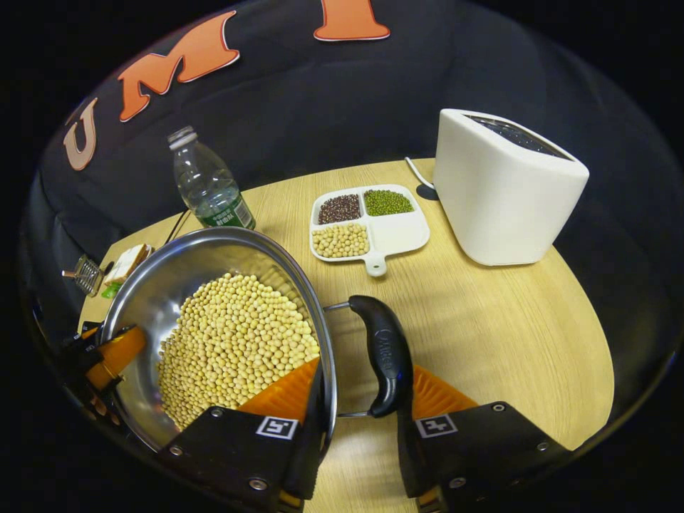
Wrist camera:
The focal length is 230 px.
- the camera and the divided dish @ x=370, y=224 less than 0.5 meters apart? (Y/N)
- Y
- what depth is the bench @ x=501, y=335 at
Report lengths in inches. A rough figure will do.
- Somewhere near 6 inches.
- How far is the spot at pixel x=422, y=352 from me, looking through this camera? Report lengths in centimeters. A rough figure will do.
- I'd estimate 17 centimeters.
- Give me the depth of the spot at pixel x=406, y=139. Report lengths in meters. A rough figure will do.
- Estimated at 0.42 meters.
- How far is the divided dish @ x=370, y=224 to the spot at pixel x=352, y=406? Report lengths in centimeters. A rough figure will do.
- Looks like 22 centimeters.
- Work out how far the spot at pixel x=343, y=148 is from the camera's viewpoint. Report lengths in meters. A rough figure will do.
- Close to 0.44 meters.
